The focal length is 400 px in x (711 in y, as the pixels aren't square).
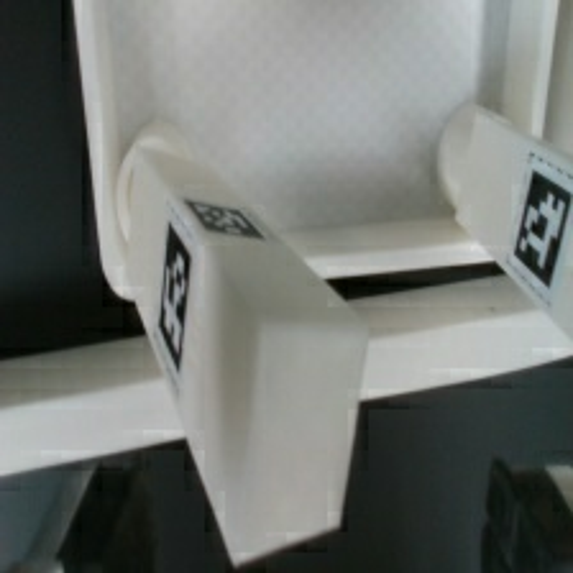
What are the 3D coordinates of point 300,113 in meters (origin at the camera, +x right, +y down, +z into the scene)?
(0.005, -0.049, 0.210)

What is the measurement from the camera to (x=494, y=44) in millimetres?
219

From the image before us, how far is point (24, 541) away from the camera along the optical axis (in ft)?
0.76

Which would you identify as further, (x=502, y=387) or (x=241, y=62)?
(x=502, y=387)

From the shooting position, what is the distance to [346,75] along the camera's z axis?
0.21 m

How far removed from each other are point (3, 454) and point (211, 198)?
0.14 m

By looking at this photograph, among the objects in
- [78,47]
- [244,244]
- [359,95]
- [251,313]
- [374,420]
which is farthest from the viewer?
[374,420]

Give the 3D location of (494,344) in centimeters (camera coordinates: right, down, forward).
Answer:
(11.4, 2.0, 22.7)

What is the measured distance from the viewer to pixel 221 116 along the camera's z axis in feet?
0.67

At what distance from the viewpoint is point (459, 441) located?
27.0 cm

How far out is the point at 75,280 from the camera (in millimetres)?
209

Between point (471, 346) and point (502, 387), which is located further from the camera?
point (502, 387)

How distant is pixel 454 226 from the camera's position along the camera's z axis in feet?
0.74

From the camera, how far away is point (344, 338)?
3.82 inches

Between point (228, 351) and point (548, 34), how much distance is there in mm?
203

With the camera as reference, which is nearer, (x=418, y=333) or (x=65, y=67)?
(x=65, y=67)

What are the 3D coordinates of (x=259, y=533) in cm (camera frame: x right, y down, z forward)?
(-0.7, 3.3, 9.6)

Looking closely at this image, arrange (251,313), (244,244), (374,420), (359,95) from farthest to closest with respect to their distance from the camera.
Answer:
(374,420)
(359,95)
(244,244)
(251,313)

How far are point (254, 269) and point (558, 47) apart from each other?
203 millimetres

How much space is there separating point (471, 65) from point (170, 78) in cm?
15.8

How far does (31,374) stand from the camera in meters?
0.20

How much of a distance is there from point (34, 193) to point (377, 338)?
0.18 m
